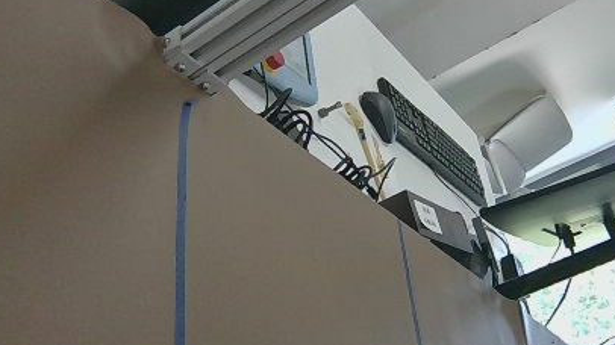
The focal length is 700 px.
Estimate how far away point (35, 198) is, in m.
0.464
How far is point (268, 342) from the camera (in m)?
0.611
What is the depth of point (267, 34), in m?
0.629
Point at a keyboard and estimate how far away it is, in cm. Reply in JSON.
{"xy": [421, 136], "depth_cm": 148.1}
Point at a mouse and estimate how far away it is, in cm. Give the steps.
Location: (373, 103)
Endpoints: (366, 91), (396, 137)
Apparent span = √((396 - 366)² + (137 - 91)²) = 55 px
Real span ≈ 10.3 cm
Depth = focal length × real span / apparent span = 700 × 10.3 / 55 = 131.1 cm
